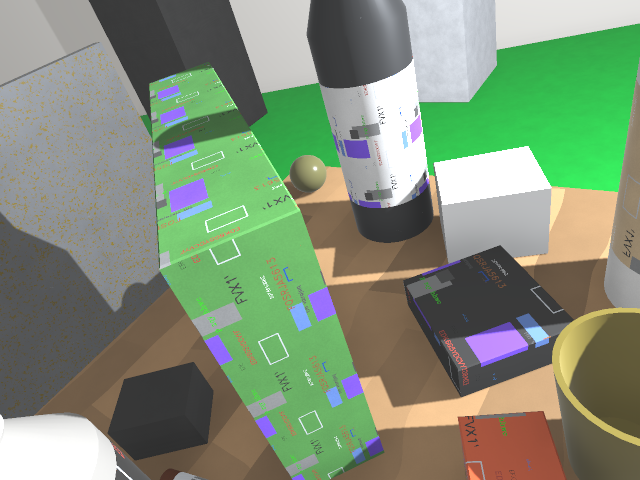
Relative to the camera, the block at (162,412) sits at a depth of 291mm.
Comparing pixel (290,265) and the ball at (308,173), the more distant object is the ball at (308,173).
The distance from the camera to pixel (299,183) is 507mm.
The picture puts the box at (253,279) at a depth of 174mm.
Going straight from the ball at (308,173) to the box at (253,279) covers 339mm.
Looking through the camera, pixel (565,332) is about 214mm away.
Checking pixel (83,89) against pixel (3,37), the farther from the camera turns out to be pixel (3,37).
